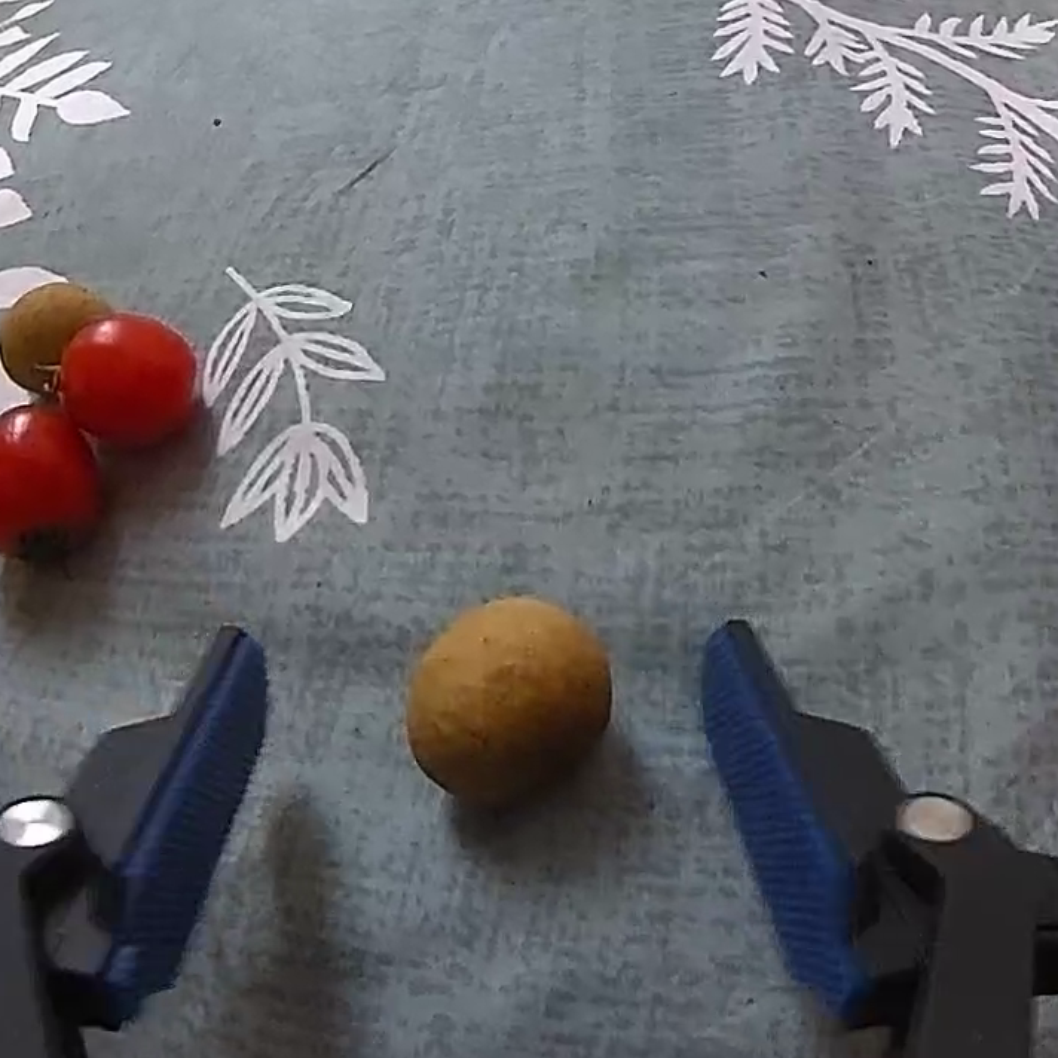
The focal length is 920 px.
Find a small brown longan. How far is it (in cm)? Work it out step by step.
Position in the image: (511, 694)
Opposite edges: (431, 781), (585, 620)
Size in the image = √((585 − 431)² + (781 − 620)²) = 223 px
Physical size ≈ 2.9 cm
Distance = focal length × physical size / size in the image = 920 × 2.9 / 223 = 12.0 cm
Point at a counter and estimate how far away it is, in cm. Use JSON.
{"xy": [523, 201], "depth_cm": 19.5}
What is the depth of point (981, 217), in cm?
16.3
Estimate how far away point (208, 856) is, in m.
0.09
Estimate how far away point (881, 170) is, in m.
0.18
